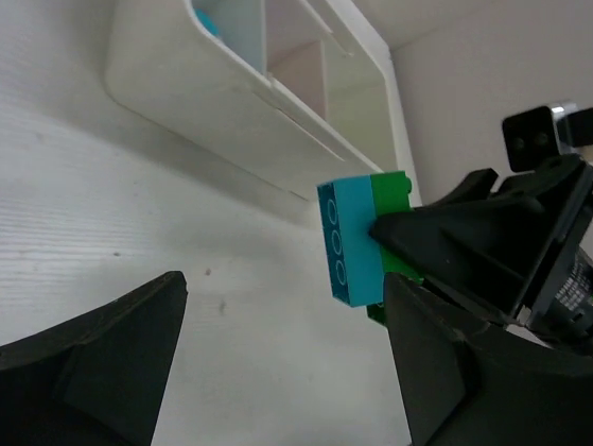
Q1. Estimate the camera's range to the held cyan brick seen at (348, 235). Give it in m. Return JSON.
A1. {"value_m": 0.205}

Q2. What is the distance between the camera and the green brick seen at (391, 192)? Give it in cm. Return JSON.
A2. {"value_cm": 20.9}

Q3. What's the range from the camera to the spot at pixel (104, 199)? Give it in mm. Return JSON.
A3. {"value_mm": 243}

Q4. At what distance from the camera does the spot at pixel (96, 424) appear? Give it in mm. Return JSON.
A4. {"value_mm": 86}

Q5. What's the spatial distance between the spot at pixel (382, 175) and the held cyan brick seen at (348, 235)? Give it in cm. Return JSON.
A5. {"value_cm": 3.5}

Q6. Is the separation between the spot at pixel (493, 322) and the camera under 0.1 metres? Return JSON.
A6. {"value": false}

